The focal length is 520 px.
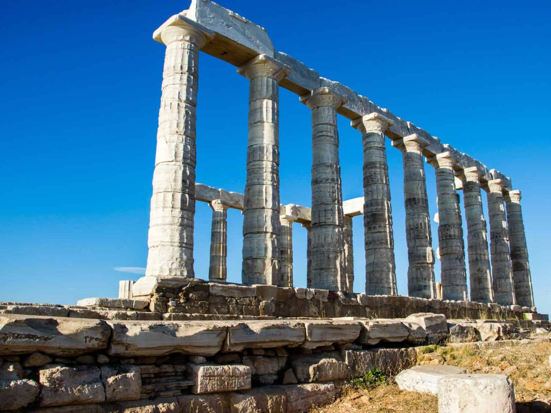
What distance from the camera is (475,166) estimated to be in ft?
86.2

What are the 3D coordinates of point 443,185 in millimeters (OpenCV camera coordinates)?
(7755, -981, 23717)

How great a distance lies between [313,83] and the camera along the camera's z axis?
18.3 meters

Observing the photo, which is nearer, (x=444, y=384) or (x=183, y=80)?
(x=444, y=384)

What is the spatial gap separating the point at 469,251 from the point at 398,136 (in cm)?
735

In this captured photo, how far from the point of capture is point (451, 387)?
19.9 ft

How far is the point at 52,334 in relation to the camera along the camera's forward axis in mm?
5637

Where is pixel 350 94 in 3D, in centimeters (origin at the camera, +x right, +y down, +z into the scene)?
(285, -425, 1962)

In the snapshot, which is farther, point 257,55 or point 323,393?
point 257,55

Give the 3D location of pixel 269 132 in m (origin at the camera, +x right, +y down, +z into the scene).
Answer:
(-0.19, -2.26, 15.89)

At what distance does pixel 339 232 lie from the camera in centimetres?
1722

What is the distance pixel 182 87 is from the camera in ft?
45.2

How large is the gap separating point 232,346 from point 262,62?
443 inches

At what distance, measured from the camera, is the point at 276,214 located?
15.5 meters

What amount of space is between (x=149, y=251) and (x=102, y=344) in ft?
22.7

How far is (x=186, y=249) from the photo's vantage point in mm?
12779

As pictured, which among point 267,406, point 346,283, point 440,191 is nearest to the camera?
point 267,406

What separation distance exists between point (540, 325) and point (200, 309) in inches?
771

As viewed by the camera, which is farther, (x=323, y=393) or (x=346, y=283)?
(x=346, y=283)

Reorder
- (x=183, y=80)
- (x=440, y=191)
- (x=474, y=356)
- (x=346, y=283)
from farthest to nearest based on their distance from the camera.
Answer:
(x=440, y=191) → (x=346, y=283) → (x=183, y=80) → (x=474, y=356)

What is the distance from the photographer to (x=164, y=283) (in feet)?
36.8

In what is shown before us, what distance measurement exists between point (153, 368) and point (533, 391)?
5.36 m

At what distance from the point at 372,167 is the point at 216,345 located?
1435 centimetres
